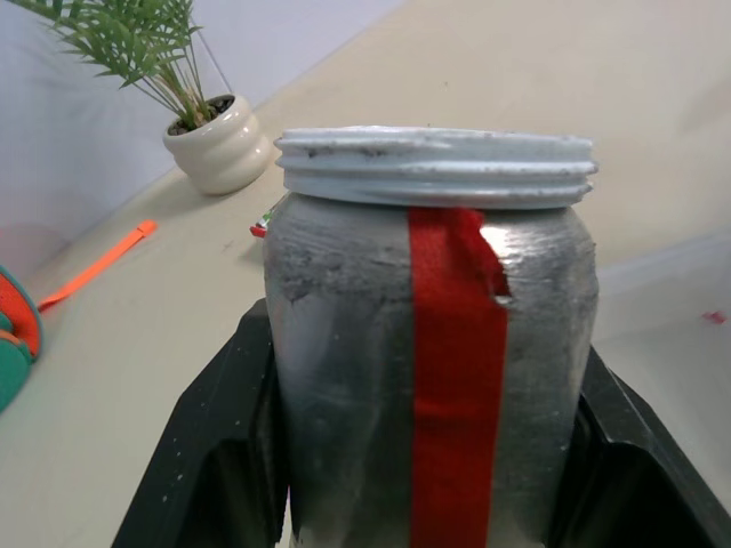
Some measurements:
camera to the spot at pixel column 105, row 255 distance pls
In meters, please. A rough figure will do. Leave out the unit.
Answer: 0.54
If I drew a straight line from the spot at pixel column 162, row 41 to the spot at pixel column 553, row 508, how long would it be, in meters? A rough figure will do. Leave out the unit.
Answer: 0.49
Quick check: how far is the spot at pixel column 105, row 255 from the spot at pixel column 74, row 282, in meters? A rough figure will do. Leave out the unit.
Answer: 0.05
